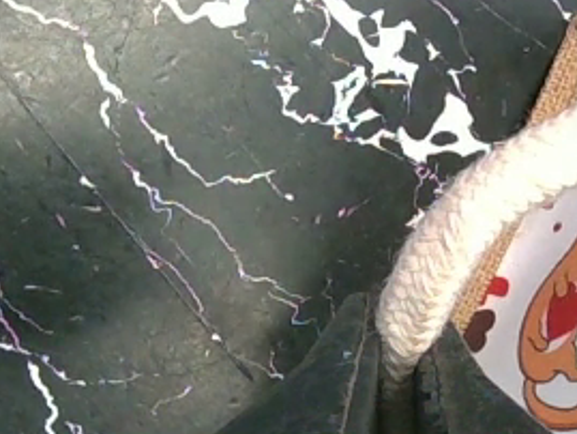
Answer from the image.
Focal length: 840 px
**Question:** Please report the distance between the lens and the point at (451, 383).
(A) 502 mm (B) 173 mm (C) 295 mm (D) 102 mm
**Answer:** (D)

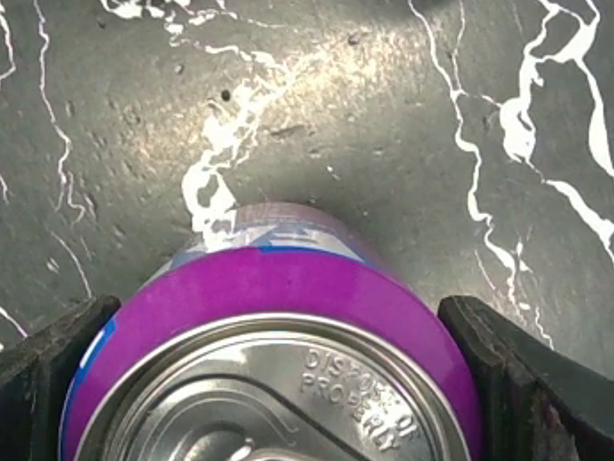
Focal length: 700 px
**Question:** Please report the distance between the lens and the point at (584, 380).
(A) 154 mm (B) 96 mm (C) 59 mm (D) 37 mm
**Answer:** (B)

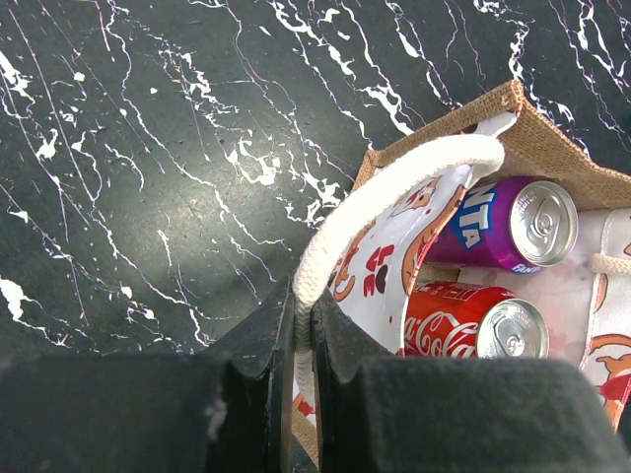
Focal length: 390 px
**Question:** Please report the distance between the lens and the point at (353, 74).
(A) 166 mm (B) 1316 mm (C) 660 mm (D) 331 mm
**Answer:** (D)

